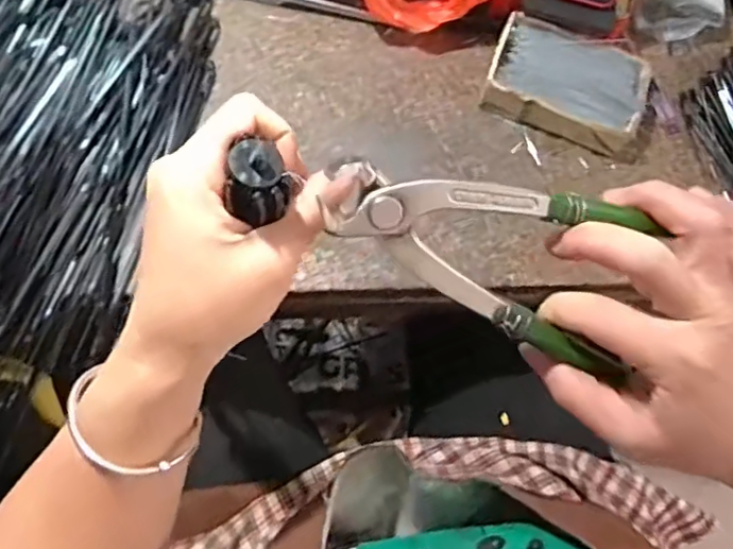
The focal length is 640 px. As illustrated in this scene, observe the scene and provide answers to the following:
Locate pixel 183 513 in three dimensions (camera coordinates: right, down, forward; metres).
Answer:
(-0.138, 0.177, 0.523)

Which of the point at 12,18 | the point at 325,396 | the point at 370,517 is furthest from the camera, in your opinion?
the point at 325,396

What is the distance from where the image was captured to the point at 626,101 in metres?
0.518

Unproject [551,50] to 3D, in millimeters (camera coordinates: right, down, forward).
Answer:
(161, -195, 526)

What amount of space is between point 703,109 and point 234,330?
487mm

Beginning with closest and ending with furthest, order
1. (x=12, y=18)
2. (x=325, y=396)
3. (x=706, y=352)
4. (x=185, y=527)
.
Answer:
(x=706, y=352) → (x=12, y=18) → (x=185, y=527) → (x=325, y=396)

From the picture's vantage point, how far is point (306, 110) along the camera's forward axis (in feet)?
1.730

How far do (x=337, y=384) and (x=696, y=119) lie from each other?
0.823m

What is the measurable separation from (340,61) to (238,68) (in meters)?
0.089

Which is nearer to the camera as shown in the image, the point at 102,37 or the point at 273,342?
the point at 102,37

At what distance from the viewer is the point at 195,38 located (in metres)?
0.527

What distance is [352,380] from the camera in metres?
1.224

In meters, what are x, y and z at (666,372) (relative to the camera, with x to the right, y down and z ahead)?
(0.117, 0.036, 0.253)

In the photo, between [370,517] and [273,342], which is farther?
[273,342]

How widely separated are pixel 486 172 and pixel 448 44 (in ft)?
0.457

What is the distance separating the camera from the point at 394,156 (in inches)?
20.31

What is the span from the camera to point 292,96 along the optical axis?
530 millimetres

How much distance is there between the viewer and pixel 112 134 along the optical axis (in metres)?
0.475

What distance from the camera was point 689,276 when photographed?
25.4 centimetres

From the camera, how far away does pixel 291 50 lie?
544 mm

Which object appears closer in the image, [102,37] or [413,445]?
[102,37]

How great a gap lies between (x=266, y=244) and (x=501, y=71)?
0.348 m

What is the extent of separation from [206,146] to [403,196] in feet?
0.253
